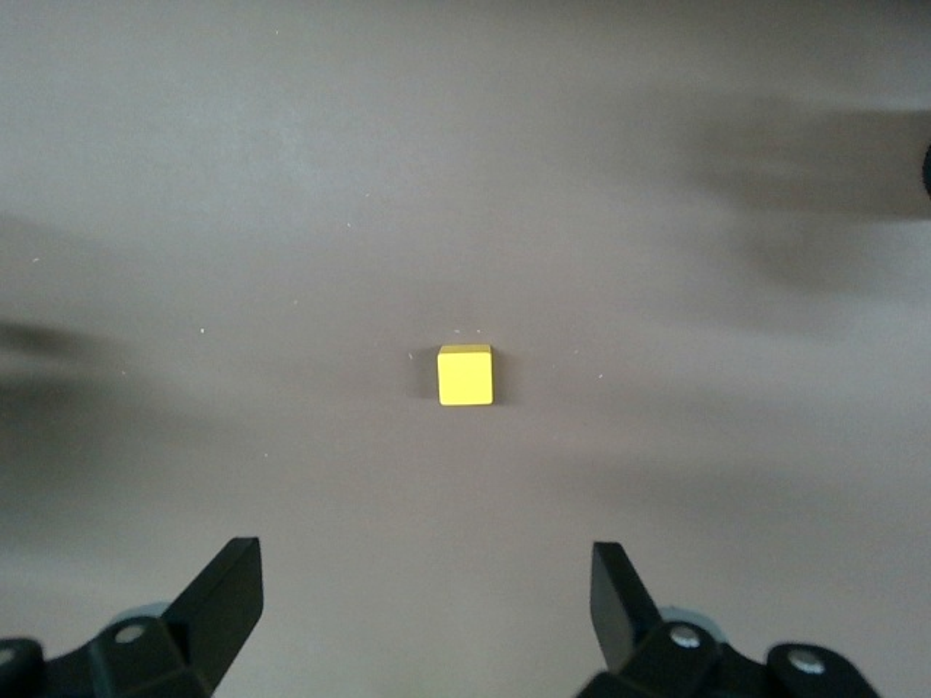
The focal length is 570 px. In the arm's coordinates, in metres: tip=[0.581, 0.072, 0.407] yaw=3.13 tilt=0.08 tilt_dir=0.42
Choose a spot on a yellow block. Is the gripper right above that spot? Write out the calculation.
Yellow block: pixel (466, 375)
Spot straight below the gripper: (481, 357)
Gap right in the image: about -0.015 m
Gap up in the image: about -0.016 m
Image right, in the arm's axes = (cos(yaw), sin(yaw)) = (cos(3.13), sin(3.13)) = (-1.000, 0.012)
Image up, in the arm's axes = (-sin(yaw), cos(yaw)) = (-0.012, -1.000)
Move = gap right * image right + gap up * image up = -0.015 * (-1.000, 0.012) + (-0.016) * (-0.012, -1.000) = (0.015, 0.016) m
Goal = tip + move = (0.581, 0.072) + (0.015, 0.016) = (0.596, 0.088) m
Distance to move = sqrt(0.015^2 + 0.016^2) = 0.022 m
Lined up (within 0.02 m)? 0.022 >= 0.02, so no
